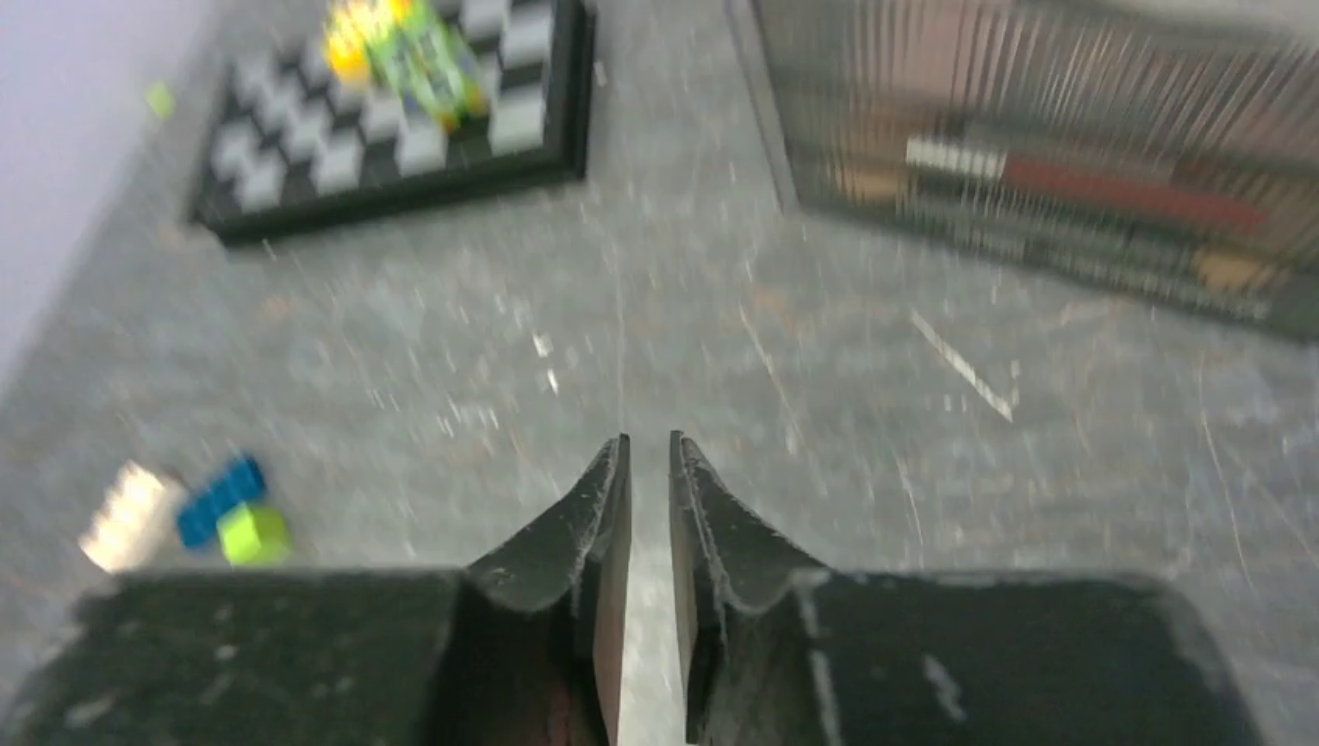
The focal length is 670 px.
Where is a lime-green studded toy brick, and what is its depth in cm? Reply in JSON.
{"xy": [254, 532], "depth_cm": 39.9}
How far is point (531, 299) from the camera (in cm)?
42.0
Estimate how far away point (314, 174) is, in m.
0.470
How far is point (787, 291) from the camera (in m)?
0.366
